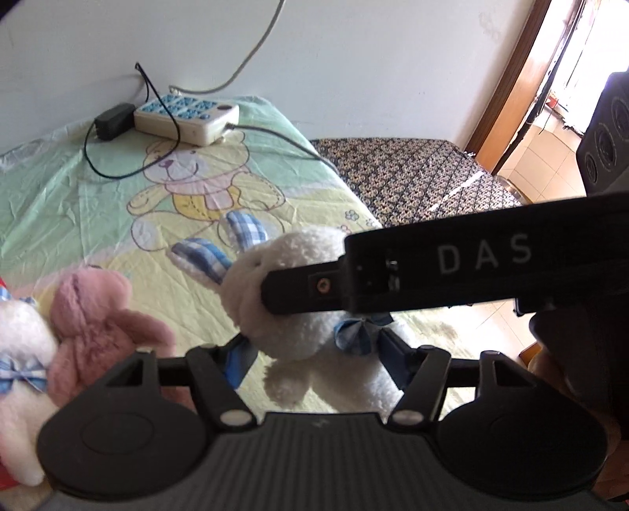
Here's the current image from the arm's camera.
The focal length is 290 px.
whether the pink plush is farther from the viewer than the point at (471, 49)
no
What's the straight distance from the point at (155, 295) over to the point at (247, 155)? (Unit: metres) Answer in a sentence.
The point at (247, 155) lies at a distance from the point at (155, 295) of about 0.224 m.
